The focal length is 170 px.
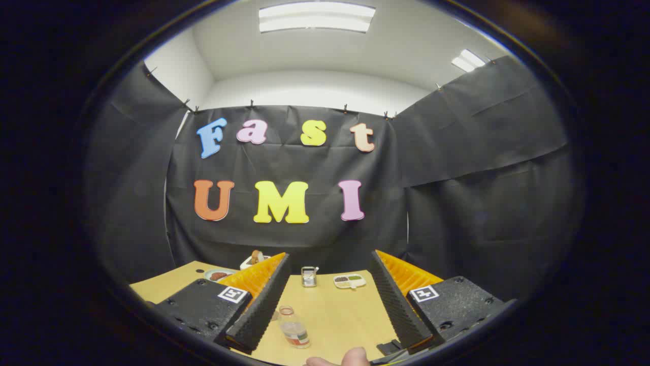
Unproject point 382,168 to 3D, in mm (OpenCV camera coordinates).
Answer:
(395, -185, 1201)

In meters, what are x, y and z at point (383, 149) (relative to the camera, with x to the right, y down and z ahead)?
(0.423, -0.363, 1.248)

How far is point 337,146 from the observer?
1216 millimetres

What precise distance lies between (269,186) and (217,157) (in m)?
0.519

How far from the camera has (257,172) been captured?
104.3 centimetres

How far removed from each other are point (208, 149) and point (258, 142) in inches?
17.32

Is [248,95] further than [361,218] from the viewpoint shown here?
Yes

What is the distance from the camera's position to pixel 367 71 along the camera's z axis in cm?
171.8

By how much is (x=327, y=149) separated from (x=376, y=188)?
48.0 cm

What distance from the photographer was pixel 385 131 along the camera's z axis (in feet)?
4.267

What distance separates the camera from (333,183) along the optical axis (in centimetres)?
110.7

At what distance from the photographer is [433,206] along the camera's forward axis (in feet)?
2.924

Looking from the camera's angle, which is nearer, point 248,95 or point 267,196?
point 267,196

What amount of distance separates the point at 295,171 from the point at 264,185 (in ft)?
0.774

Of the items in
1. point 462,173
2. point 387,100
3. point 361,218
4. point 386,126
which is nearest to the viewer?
point 462,173

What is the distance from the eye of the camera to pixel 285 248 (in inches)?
36.08

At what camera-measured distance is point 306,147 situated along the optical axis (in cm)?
117.0

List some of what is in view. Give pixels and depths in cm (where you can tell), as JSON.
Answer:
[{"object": "white bowl", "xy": [252, 261]}, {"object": "wooden table", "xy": [335, 310], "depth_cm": 47.1}, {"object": "white divided dish", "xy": [349, 280], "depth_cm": 71.6}, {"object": "small clear bottle", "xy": [293, 328]}, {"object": "small metal holder", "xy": [309, 276], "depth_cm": 69.7}]
